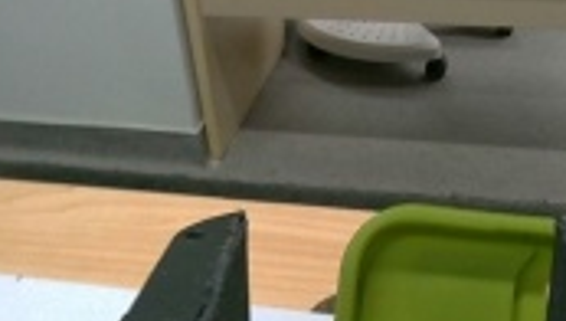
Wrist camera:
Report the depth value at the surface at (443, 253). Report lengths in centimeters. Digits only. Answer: 15.0
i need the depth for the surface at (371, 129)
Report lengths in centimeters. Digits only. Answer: 166.3
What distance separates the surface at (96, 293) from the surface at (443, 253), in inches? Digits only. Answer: 7.6
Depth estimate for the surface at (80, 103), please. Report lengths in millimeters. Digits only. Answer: 1566
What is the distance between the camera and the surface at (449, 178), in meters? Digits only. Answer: 1.470
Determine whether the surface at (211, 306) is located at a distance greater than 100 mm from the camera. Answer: no
